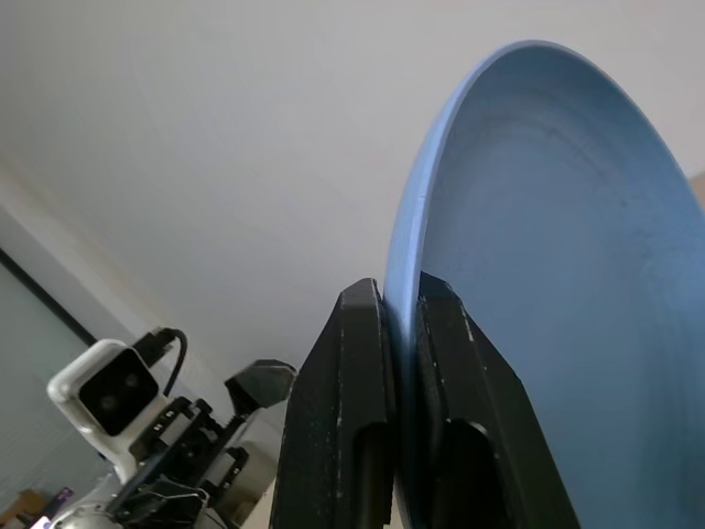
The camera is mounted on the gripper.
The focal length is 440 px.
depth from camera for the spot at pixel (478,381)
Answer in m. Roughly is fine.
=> 0.06 m.
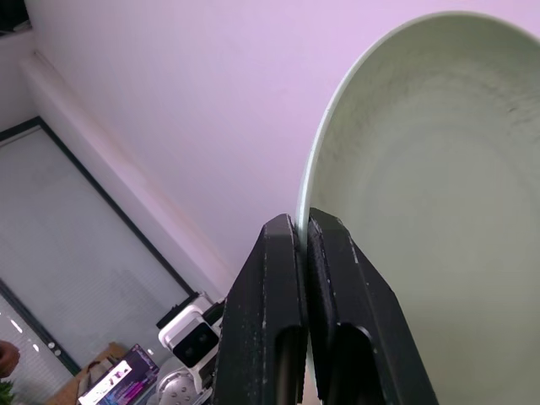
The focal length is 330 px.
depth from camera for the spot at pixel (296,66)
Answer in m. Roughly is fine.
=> 0.77 m.
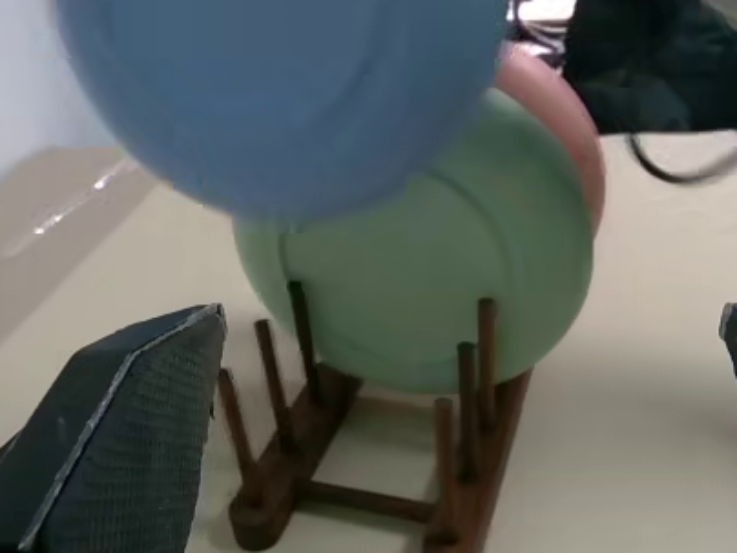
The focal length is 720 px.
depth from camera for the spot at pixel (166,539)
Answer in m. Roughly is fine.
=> 0.08 m.
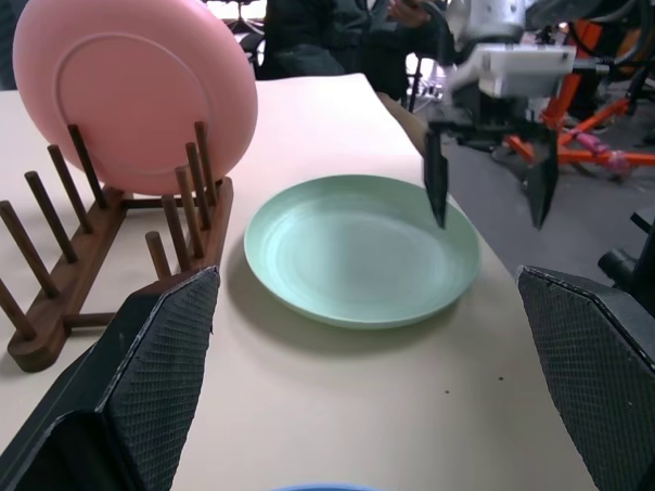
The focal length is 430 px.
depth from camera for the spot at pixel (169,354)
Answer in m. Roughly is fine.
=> 0.07 m.
